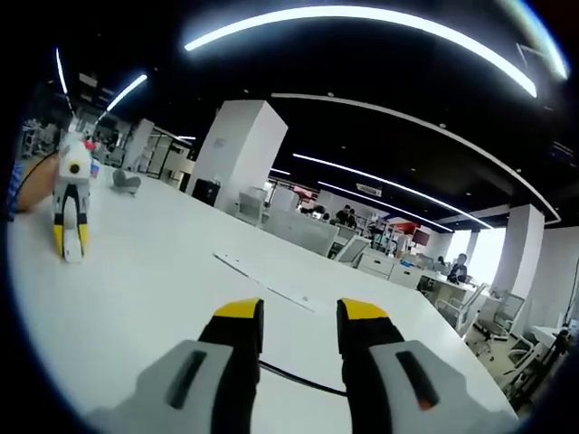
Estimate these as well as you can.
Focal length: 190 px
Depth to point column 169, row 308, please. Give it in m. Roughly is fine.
It's roughly 0.19 m from the lens.
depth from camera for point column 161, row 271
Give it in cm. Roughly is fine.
27 cm, roughly.
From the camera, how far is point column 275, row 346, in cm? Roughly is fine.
Depth: 22 cm.
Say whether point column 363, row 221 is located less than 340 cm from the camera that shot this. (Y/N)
N.
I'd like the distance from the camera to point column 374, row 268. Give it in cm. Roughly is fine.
That's 213 cm.
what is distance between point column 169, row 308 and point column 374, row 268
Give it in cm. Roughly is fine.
Estimated: 227 cm.
